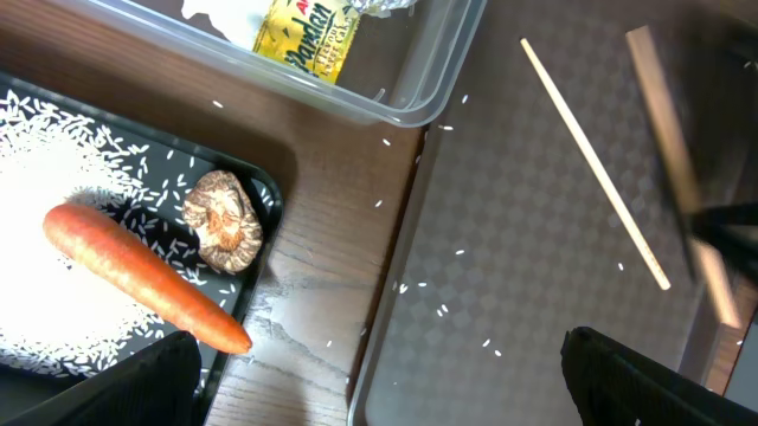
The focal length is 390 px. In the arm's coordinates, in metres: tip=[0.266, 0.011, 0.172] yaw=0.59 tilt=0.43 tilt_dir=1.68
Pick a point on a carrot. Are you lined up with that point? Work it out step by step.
Carrot: pixel (90, 238)
Going straight down, the gripper lands at: (326, 240)
Error right in the picture ≈ -0.130 m
Error up in the picture ≈ 0.009 m
Picture right, in the arm's axes = (cos(yaw), sin(yaw)) = (cos(0.59), sin(0.59)) = (0.831, 0.556)
Picture up, in the arm's axes = (-sin(yaw), cos(yaw)) = (-0.556, 0.831)
Move = error right × picture right + error up × picture up = -0.130 × (0.831, 0.556) + 0.009 × (-0.556, 0.831) = (-0.113, -0.065) m
Goal = tip + move = (0.266, 0.011) + (-0.113, -0.065) = (0.153, -0.054) m
Distance to move = √((-0.113)² + (-0.065)²) = 0.130 m
Lined up (within 0.02 m)? 0.130 ≥ 0.02, so no
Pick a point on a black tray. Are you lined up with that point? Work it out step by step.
Black tray: pixel (27, 388)
Going straight down, the gripper lands at: (326, 240)
Error right in the picture ≈ -0.184 m
Error up in the picture ≈ -0.088 m
Picture right, in the arm's axes = (cos(yaw), sin(yaw)) = (cos(0.59), sin(0.59)) = (0.831, 0.556)
Picture up, in the arm's axes = (-sin(yaw), cos(yaw)) = (-0.556, 0.831)
Move = error right × picture right + error up × picture up = -0.184 × (0.831, 0.556) + (-0.088) × (-0.556, 0.831) = (-0.104, -0.175) m
Goal = tip + move = (0.266, 0.011) + (-0.104, -0.175) = (0.162, -0.164) m
Distance to move = √((-0.104)² + (-0.175)²) = 0.204 m
Lined up (within 0.02 m)? 0.204 ≥ 0.02, so no
